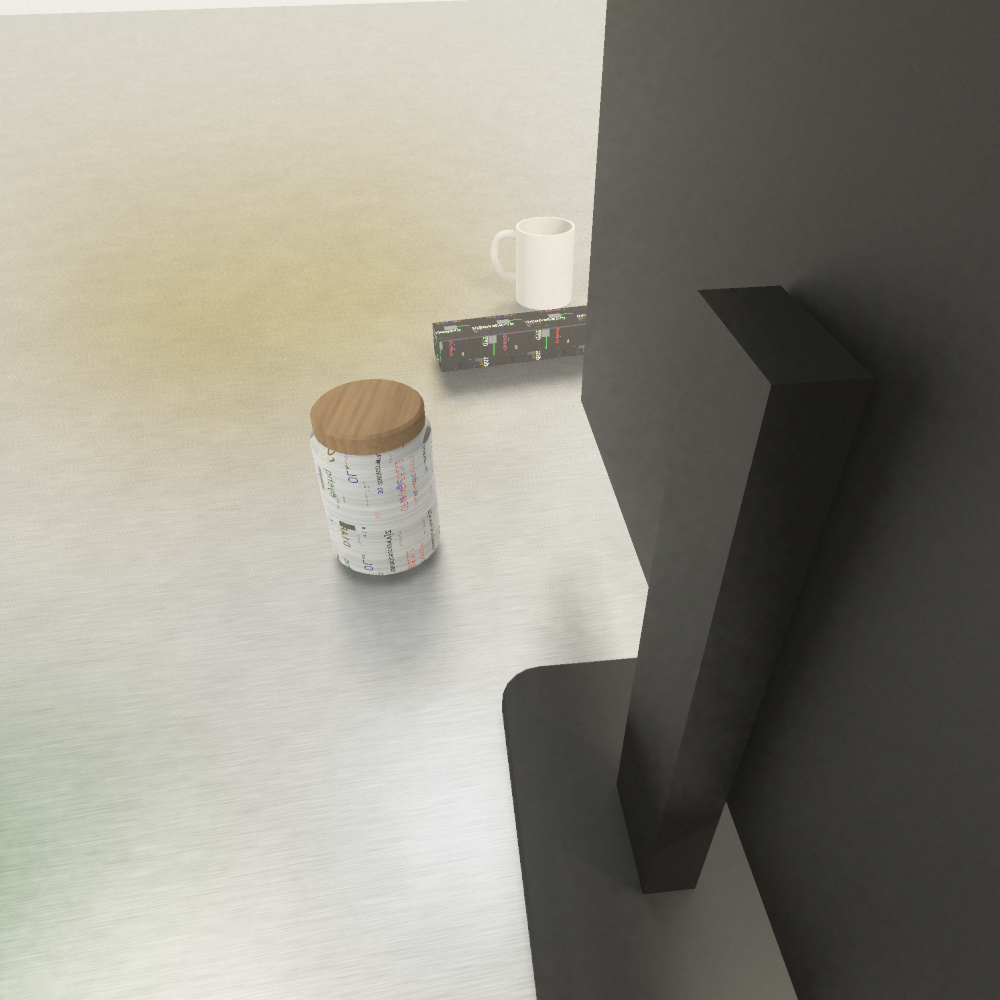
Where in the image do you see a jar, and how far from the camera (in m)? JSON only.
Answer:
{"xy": [376, 475], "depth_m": 0.455}

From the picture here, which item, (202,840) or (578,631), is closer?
(202,840)

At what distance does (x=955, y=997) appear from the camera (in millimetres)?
158

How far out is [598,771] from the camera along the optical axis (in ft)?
1.262

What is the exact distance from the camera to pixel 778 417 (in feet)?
0.567

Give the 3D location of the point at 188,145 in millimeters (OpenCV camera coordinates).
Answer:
(-660, -751, 1530)

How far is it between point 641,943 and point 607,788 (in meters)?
0.074

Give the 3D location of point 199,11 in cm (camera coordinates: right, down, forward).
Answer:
(-161.5, -262.6, 388.0)

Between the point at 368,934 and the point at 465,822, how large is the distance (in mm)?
68

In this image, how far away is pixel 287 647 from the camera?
0.466m

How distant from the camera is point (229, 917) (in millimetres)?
340

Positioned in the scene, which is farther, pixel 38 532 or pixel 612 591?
pixel 38 532

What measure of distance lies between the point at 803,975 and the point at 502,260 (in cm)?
90.2

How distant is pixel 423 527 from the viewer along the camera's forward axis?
1.646 ft

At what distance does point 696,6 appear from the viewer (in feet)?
0.861

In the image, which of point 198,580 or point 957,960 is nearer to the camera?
point 957,960

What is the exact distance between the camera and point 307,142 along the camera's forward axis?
153.6 centimetres

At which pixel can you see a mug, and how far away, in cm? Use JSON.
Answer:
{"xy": [540, 261], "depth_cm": 82.7}

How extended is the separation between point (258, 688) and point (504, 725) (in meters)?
0.154
